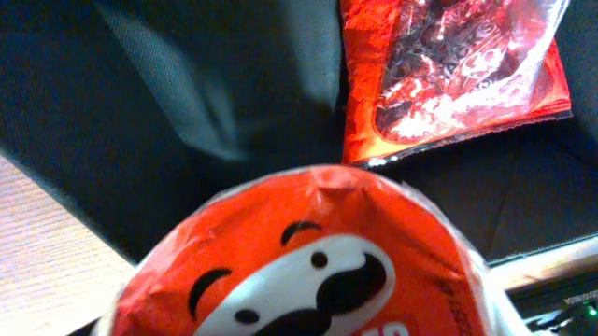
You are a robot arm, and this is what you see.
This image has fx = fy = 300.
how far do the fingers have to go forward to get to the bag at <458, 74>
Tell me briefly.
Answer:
1.3 in along the approach axis.
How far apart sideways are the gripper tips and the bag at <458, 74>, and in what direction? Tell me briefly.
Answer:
Estimate: 2.1 in to the right.
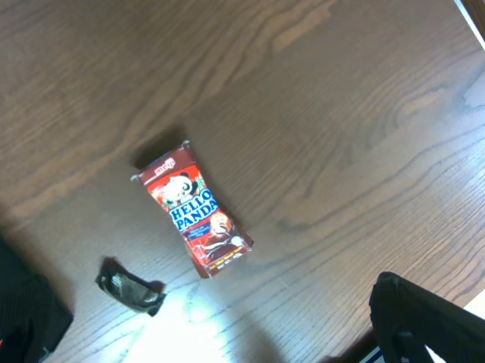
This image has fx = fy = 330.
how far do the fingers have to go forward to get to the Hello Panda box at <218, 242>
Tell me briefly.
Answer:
9.1 in along the approach axis.
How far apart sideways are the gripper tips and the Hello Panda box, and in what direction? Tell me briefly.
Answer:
Estimate: 0.3 in to the right.
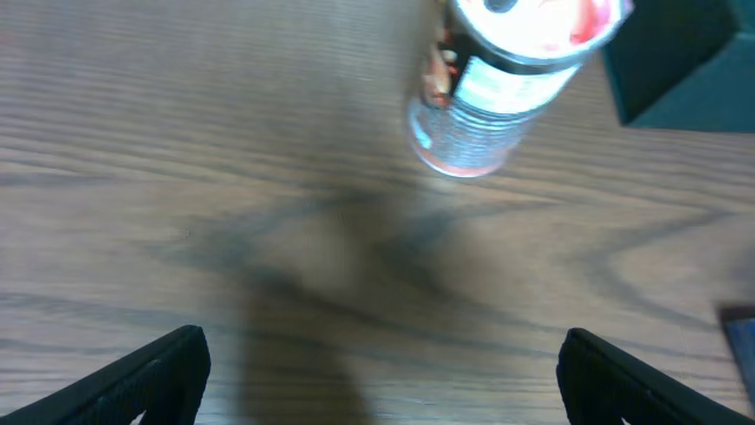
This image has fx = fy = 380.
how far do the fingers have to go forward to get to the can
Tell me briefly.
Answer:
3.1 in along the approach axis.
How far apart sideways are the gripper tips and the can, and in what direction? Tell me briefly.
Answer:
Estimate: 1.9 in to the right.
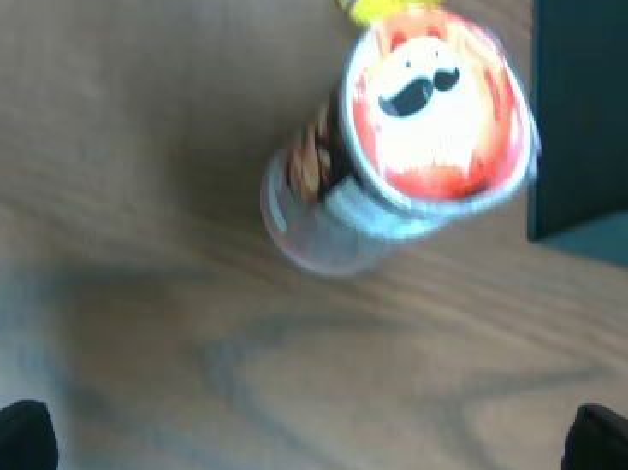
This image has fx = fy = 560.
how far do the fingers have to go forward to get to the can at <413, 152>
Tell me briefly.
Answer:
3.8 in along the approach axis.
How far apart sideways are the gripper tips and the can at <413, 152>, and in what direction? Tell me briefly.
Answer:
Estimate: 1.4 in to the right.
